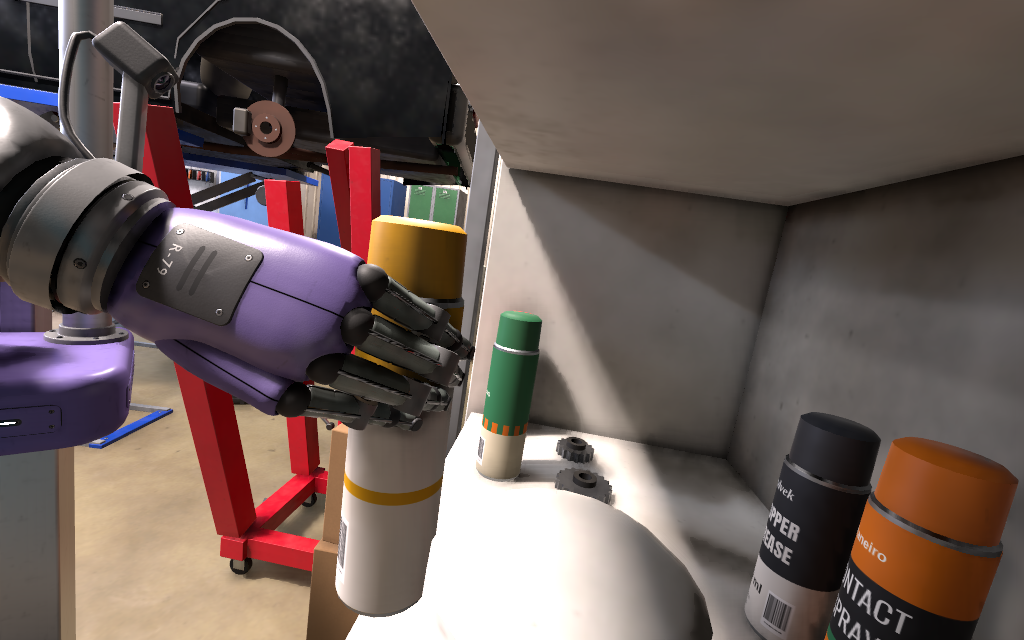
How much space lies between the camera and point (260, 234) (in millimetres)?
185

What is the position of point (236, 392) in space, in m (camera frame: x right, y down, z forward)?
(-0.113, 0.030, 0.179)

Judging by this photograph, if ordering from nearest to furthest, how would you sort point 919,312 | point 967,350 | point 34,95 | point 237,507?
point 967,350 < point 919,312 < point 237,507 < point 34,95

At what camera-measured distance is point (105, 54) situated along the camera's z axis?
19.6 centimetres

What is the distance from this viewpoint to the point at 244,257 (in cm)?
17.7

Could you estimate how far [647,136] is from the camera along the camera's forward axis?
0.45 meters

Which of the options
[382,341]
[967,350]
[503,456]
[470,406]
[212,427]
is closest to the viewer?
[382,341]

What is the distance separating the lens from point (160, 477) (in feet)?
6.25

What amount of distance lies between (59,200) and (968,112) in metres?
0.49

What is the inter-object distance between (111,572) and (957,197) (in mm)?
2175

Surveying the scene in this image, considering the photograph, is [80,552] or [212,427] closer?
[212,427]

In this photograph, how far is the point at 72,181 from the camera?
158mm

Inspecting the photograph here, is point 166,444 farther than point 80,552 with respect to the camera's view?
Yes

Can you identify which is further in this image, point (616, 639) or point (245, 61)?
point (245, 61)

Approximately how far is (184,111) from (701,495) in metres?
2.64

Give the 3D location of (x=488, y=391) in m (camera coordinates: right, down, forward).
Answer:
(-0.031, 0.095, 0.578)

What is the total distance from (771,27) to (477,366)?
0.65 m

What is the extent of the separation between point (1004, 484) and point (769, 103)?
0.28 meters

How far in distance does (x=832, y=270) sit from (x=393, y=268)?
0.58m

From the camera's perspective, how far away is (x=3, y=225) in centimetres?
15.3

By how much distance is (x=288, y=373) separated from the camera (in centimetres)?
17.9

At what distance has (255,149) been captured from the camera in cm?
212.8

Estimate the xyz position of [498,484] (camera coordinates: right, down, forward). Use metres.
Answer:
(-0.018, 0.217, 0.574)
